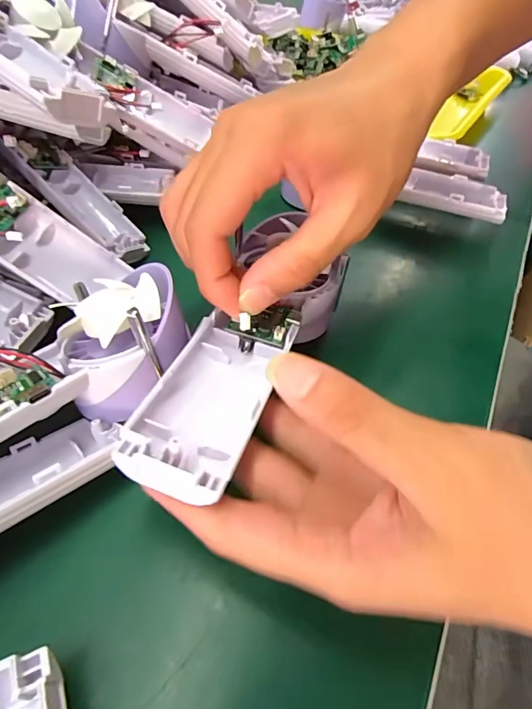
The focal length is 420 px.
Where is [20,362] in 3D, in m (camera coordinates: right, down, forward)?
(-0.113, 0.003, 0.192)

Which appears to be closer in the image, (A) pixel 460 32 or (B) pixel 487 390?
(A) pixel 460 32

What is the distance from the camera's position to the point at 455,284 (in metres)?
0.343

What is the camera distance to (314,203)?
179 mm

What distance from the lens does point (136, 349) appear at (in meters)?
0.181

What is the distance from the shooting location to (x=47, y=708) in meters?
0.124

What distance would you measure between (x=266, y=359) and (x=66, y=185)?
0.206 m

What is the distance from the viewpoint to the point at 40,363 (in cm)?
19.4

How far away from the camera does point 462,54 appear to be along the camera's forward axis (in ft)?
0.595

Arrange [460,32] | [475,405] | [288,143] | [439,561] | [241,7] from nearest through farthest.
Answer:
[439,561], [288,143], [460,32], [475,405], [241,7]

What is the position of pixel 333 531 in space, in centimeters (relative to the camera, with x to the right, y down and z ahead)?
(2.1, 5.6, 13.3)

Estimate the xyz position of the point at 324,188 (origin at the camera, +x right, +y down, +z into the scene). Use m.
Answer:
(0.024, -0.069, 0.174)

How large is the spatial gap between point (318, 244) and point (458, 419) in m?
0.127

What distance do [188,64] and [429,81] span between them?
0.220 metres

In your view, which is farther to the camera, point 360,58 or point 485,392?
point 485,392

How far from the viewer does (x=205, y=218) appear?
0.537 feet

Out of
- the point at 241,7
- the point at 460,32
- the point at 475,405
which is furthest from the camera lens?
the point at 241,7

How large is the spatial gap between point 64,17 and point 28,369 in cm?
22.9

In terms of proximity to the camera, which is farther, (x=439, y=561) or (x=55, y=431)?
(x=55, y=431)

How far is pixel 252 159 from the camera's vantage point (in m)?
0.153

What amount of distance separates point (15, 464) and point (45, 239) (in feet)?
0.420

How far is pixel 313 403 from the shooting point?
0.139 meters

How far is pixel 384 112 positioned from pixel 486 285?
0.718 ft
